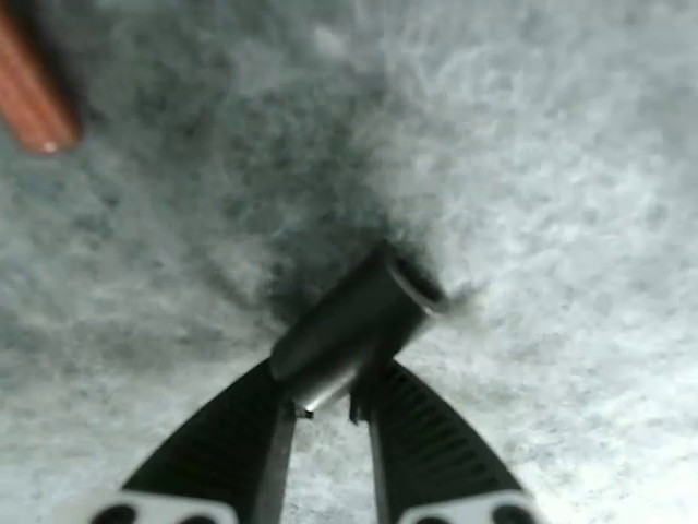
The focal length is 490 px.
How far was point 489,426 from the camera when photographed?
0.144m

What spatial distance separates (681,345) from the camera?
0.124m

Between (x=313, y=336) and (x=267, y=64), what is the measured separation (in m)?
0.054

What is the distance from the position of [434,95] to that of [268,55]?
0.028 m

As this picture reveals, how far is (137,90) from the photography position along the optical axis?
80mm

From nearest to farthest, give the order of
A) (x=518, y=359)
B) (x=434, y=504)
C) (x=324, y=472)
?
(x=434, y=504)
(x=518, y=359)
(x=324, y=472)

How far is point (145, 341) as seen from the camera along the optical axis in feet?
0.388

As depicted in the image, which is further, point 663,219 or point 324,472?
point 324,472

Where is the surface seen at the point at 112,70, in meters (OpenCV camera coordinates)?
(-0.039, -0.030, 0.078)

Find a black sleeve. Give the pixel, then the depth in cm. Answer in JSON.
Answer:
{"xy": [356, 320], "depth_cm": 10.0}

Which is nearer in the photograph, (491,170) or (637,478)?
(491,170)

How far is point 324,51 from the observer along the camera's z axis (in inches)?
3.06

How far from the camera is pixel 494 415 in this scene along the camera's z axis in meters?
0.140

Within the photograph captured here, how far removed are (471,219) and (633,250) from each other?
0.118 ft

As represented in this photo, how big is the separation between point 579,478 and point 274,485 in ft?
0.401

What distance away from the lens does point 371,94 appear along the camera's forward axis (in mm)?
82

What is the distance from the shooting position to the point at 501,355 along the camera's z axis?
0.123 m

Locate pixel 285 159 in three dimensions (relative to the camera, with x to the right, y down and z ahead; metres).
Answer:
(-0.014, -0.019, 0.090)
